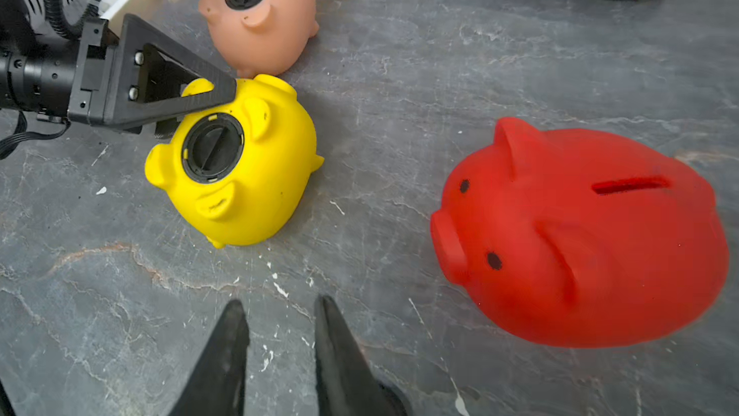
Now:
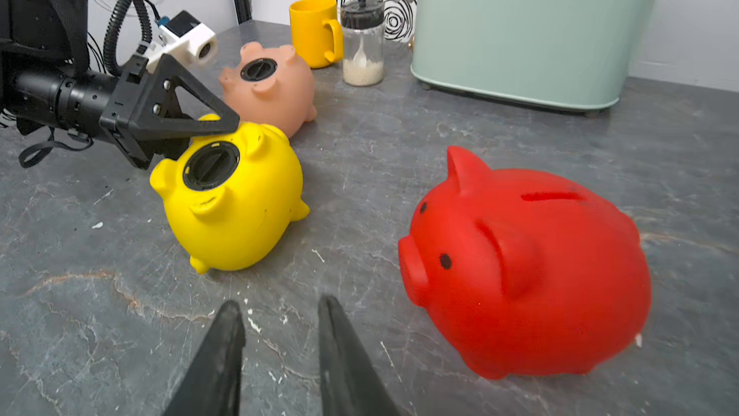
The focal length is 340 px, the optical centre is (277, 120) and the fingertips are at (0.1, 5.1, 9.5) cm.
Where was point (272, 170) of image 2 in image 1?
[283, 148]
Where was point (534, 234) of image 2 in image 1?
[607, 241]
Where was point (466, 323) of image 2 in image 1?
[515, 317]
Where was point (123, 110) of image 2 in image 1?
[92, 98]
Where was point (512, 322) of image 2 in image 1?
[571, 327]
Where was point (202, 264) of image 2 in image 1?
[219, 243]
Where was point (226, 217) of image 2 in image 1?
[239, 212]
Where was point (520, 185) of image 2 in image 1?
[590, 169]
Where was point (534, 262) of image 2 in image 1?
[609, 286]
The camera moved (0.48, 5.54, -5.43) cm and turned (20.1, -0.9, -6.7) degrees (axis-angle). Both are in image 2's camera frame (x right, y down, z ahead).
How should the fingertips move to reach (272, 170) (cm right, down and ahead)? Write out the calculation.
Match in image 1: (283, 148)
Lens distortion: small
Without the rotation = (283, 148) rotated by (-20.1, 0.9, 6.7) degrees = (278, 278)
Parallax in y = 278 - 170 = 108 px
Pixels from centre = 278 - 120 = 158 px
Depth = (focal length * move down - pixels from centre * move ahead) / parallax = (340 * 5.54 - 158 * (-5.43)) / 108 = (1883.6 - (-857.94)) / 108 = 2741.54 / 108 = 25.4 cm
Right of the camera ≈ -0.4 cm
Down from the camera ≈ 3.5 cm
From the fingertips = (right, down, depth) - fingertips = (-0.4, 3.5, 25.4) - (0.1, 5.1, 9.5) = (-0.5, -1.6, 15.9) cm
Would closing now pinch that exact spot? no
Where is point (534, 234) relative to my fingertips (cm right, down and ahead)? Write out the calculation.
Match in image 1: (607, 241)
Lens distortion: small
Without the rotation = (607, 241) rotated by (-20.1, 0.9, 6.7) degrees = (675, 460)
Parallax in y = 460 - 234 = 226 px
Pixels from centre = 460 - 120 = 340 px
Depth = (focal length * move down - pixels from centre * move ahead) / parallax = (340 * 5.54 - 340 * (-5.43)) / 226 = (1883.6 - (-1846.2)) / 226 = 3729.8 / 226 = 16.5 cm
Right of the camera ≈ 12.5 cm
Down from the camera ≈ 5.2 cm
From the fingertips = (right, down, depth) - fingertips = (12.5, 5.2, 16.5) - (0.1, 5.1, 9.5) = (12.4, 0.1, 7.0) cm
Would closing now pinch that exact spot? no
